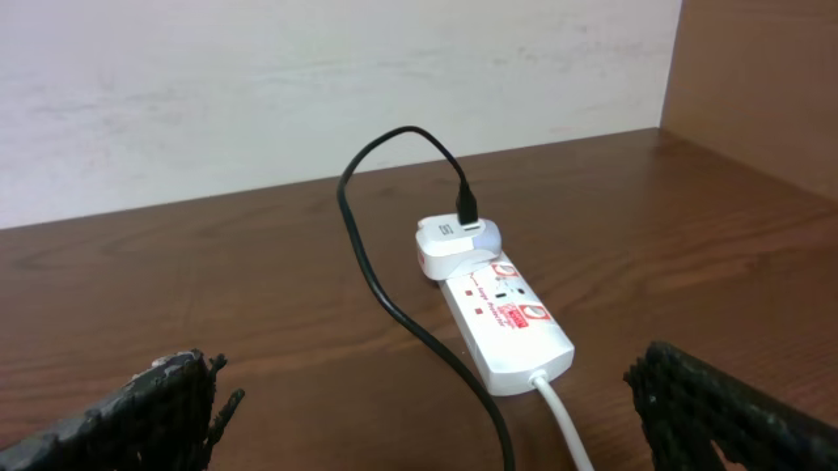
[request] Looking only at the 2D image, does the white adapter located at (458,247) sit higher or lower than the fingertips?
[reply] In the 2D image, the white adapter located at (458,247) appears higher than the fingertips.
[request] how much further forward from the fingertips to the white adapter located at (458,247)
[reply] 23.4 centimeters from the fingertips.
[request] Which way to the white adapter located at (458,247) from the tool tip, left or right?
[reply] The white adapter located at (458,247)? right.
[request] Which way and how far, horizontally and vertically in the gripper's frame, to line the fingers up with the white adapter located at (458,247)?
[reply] The gripper should go 3.3 centimeters to the right and 8.1 centimeters down.
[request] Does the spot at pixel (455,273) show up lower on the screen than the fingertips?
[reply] No.
